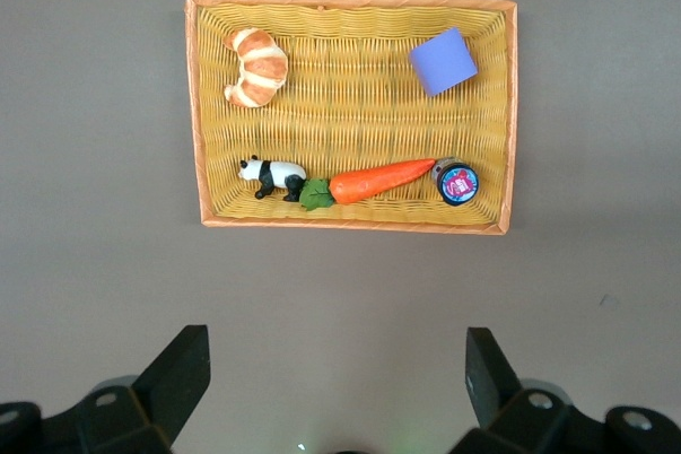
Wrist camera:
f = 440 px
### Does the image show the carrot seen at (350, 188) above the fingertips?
Yes

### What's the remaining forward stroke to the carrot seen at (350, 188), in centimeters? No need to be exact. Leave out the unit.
42

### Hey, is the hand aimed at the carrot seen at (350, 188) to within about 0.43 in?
No

